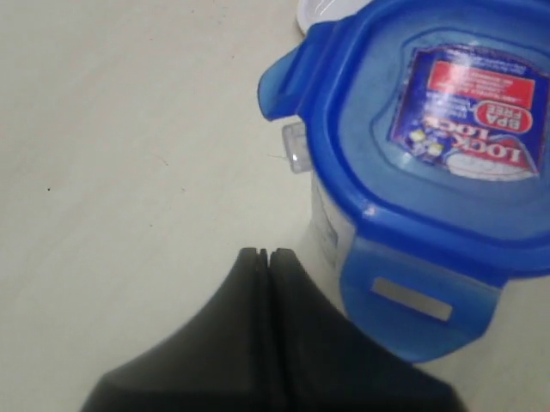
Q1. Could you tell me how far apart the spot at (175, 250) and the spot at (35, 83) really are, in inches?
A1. 7.2 inches

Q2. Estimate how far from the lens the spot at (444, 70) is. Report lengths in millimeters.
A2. 114 millimeters

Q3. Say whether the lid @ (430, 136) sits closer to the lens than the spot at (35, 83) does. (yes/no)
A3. yes

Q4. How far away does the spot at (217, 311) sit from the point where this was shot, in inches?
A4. 3.3 inches

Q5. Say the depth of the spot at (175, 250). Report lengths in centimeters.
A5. 28.1 centimeters

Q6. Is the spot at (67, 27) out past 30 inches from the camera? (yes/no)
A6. no

